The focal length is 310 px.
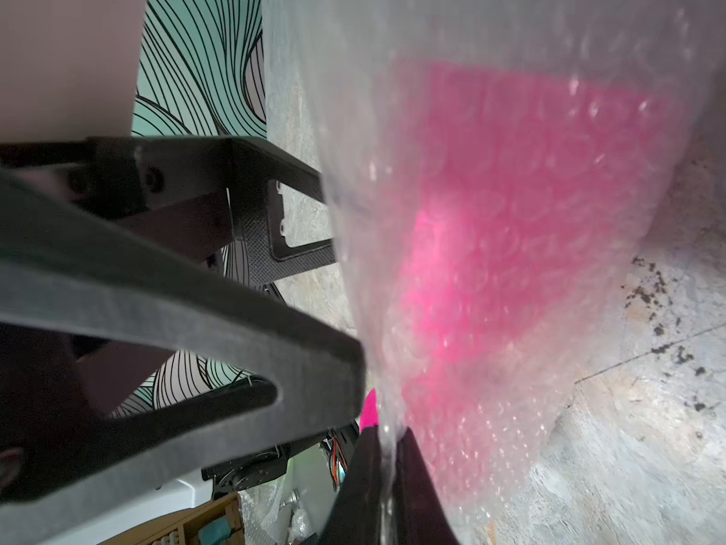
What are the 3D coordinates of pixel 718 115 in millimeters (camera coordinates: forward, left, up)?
(87, -108, 44)

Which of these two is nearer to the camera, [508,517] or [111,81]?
[111,81]

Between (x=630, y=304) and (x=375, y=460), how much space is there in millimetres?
113

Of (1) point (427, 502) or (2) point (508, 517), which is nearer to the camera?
(1) point (427, 502)

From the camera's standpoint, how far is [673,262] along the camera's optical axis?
10.2cm

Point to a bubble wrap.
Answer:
(360, 93)

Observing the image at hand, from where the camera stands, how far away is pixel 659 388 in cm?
11.1

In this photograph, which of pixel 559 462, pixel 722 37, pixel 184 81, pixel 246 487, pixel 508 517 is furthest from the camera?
pixel 184 81

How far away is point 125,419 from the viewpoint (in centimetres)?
6.7

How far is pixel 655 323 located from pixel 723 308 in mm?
19

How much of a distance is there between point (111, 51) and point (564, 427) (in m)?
0.222

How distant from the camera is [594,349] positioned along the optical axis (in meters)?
0.123

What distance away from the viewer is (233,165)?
0.126 meters

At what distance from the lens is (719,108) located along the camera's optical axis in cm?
8.6

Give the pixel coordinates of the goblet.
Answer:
(525, 212)

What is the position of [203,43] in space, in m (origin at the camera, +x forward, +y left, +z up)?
(0.419, 0.213, 0.287)

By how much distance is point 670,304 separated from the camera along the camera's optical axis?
0.104 m

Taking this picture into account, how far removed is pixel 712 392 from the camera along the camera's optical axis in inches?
3.90

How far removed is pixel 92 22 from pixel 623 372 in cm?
20.7
